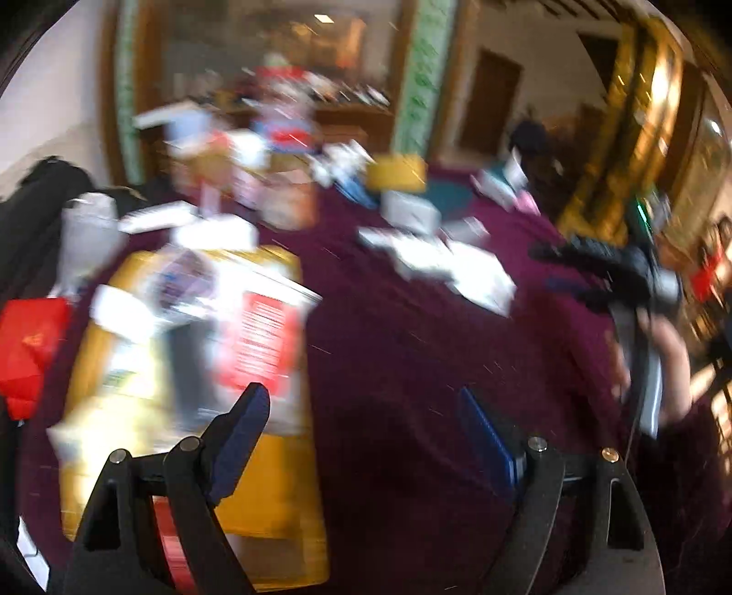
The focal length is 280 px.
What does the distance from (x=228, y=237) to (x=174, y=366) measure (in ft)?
0.803

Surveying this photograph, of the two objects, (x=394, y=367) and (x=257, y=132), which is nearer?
(x=394, y=367)

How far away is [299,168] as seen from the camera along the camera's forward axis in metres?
0.315

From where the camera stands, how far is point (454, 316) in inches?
11.88

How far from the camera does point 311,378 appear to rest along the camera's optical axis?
0.744 ft

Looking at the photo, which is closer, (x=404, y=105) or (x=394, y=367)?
(x=394, y=367)

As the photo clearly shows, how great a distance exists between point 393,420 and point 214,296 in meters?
0.165

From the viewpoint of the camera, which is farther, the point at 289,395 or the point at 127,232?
the point at 127,232

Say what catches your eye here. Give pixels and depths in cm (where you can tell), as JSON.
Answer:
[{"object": "yellow box", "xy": [395, 171], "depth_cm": 38.8}, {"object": "yellow tray", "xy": [274, 503]}, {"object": "red bag", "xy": [27, 347]}]

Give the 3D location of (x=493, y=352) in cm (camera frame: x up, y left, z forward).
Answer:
(-4.5, -13.7, 27.3)

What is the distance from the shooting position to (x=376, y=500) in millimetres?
164

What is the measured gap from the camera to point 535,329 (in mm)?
306

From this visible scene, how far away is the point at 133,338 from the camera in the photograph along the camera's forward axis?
16.5 cm

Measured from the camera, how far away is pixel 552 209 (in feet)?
7.053

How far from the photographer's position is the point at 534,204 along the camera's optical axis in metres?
0.589

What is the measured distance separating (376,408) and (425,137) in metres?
1.408

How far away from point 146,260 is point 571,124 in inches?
152.09

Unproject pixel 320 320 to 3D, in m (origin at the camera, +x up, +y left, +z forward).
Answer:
(-0.010, 0.041, 0.271)
